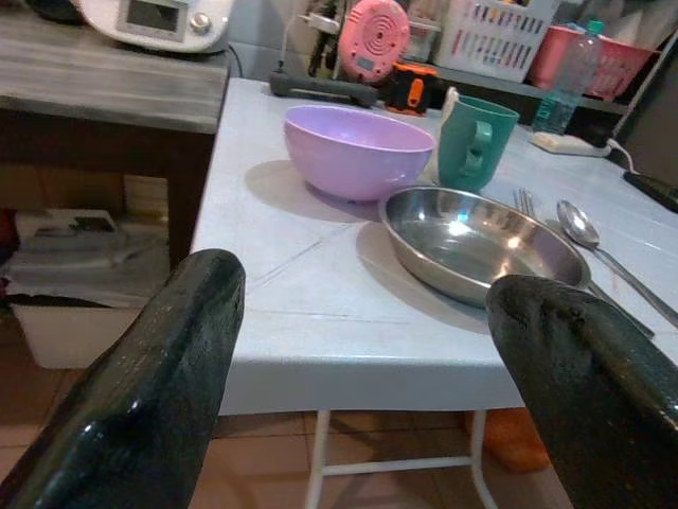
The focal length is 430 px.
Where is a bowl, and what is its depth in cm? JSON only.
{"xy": [354, 154], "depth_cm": 34.1}
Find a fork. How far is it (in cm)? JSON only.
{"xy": [521, 196], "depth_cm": 44.6}
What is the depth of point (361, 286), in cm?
29.2
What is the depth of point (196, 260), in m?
0.09
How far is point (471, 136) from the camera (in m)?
0.43
